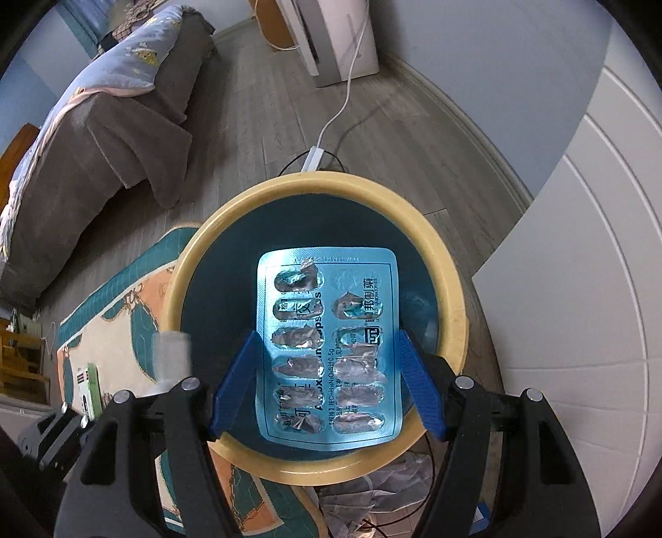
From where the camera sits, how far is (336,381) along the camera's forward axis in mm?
103

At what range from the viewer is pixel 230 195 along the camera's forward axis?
2.030 feet

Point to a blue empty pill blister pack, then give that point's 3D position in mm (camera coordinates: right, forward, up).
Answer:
[329,352], at (1, 107, -36)

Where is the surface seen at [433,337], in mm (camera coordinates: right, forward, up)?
(78, 172, -49)

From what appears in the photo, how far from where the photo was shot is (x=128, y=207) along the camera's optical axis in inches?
30.49

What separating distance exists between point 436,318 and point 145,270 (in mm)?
337

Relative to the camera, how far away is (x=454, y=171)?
0.488 meters

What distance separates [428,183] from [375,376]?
0.495 m

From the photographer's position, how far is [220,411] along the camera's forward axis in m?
0.067

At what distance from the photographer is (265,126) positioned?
696 millimetres

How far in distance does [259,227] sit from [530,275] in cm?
30.0

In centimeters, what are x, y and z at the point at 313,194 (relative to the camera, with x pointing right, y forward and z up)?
(-1.3, 22.7, 7.0)

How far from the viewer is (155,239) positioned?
0.650 meters

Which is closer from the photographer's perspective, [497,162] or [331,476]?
[331,476]

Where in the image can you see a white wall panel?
[579, 290]

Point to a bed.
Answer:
[104,137]

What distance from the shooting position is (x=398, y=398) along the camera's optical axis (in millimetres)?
103

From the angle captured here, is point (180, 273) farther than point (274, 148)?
No

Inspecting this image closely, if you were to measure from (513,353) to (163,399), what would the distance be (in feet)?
1.314
